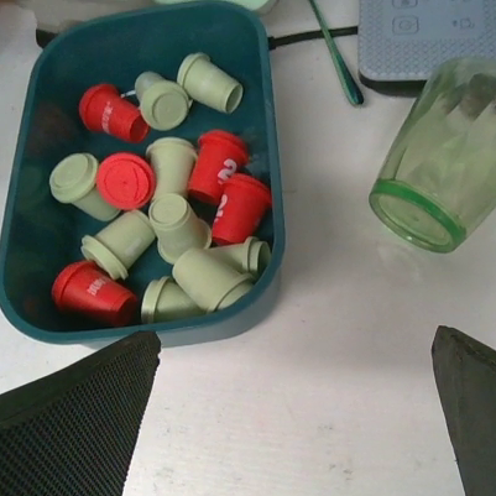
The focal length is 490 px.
> how far left-right is the teal storage basket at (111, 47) relative to the hand
I'd say 13.0 centimetres left.
> Determine the axial distance between the fingertips and the teal storage basket.
Estimated 28.0 centimetres.
